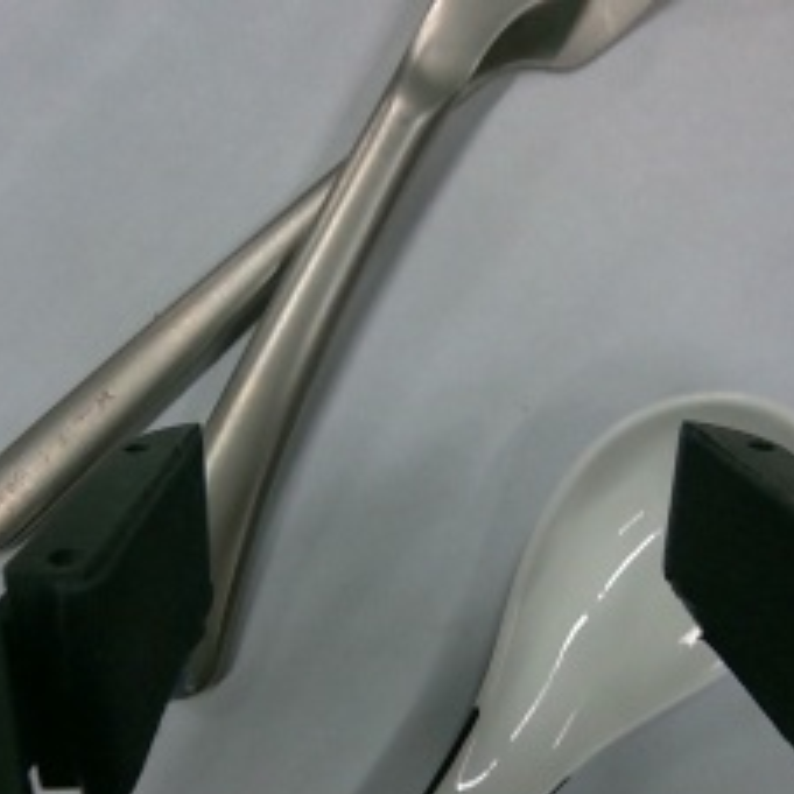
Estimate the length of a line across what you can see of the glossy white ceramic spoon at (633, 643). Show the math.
Physical size: about 3.9 cm
Opposite edges: (515, 578), (708, 685)
Size in pixels = sqrt((708 - 515)^2 + (685 - 578)^2) = 221 px
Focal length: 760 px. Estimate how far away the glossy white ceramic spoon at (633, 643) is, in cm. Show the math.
Distance = focal length * physical size / size in pixels = 760 * 3.9 / 221 = 13.4 cm
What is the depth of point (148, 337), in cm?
13.6
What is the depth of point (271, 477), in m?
0.134
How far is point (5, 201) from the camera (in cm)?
13.8
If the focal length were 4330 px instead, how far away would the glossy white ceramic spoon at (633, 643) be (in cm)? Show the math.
Distance = focal length * physical size / size in pixels = 4330 * 3.9 / 221 = 76.4 cm
